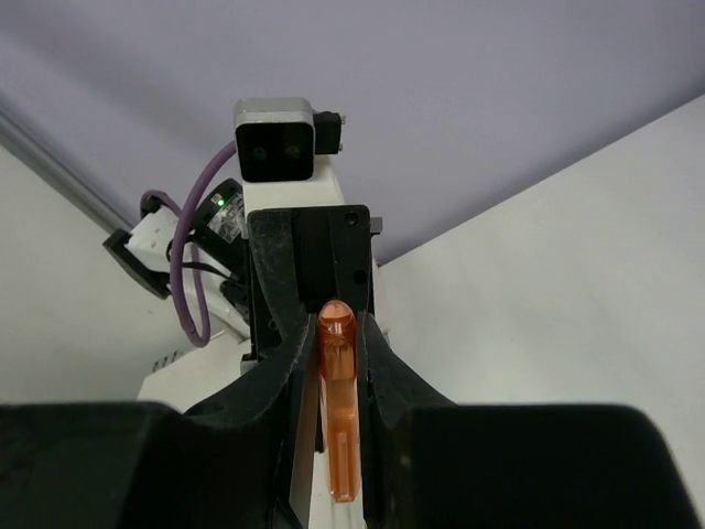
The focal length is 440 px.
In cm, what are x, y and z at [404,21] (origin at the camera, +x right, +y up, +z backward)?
(6.6, 32.6, -57.1)

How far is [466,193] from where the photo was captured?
0.740m

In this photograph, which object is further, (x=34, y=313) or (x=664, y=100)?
(x=34, y=313)

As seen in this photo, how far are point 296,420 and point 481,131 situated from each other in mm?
672

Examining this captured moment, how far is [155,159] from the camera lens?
617 millimetres

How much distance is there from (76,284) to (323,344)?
0.819 metres

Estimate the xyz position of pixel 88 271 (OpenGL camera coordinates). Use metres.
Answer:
(-0.476, -0.007, -0.772)

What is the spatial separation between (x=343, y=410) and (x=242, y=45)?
1.717ft

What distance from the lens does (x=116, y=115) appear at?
569 mm

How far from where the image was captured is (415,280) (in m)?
0.700

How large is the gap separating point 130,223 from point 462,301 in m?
0.521

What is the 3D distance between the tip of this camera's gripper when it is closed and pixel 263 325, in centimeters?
9.4

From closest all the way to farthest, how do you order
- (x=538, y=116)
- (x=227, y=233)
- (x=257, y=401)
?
(x=257, y=401) < (x=227, y=233) < (x=538, y=116)

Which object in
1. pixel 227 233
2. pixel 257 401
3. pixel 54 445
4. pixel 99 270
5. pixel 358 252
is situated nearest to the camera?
pixel 54 445

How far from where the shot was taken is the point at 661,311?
0.458 meters

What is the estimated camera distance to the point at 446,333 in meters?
0.594

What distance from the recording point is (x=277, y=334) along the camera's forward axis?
0.228 m

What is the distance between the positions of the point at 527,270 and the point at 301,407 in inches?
22.06

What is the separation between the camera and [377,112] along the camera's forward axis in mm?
645

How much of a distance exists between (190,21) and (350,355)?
0.529 metres

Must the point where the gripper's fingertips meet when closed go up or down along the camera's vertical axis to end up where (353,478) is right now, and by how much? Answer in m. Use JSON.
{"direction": "down", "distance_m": 0.059}

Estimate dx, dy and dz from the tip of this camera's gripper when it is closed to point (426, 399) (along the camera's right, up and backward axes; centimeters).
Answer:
(1.8, -0.4, 7.1)

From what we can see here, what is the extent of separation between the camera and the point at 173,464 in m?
0.037

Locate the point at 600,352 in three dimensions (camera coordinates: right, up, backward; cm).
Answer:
(26.4, -9.1, -46.3)

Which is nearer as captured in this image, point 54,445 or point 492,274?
point 54,445

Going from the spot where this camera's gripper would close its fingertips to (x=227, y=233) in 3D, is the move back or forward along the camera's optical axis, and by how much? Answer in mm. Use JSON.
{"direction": "forward", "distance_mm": 150}

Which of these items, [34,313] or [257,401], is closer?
[257,401]
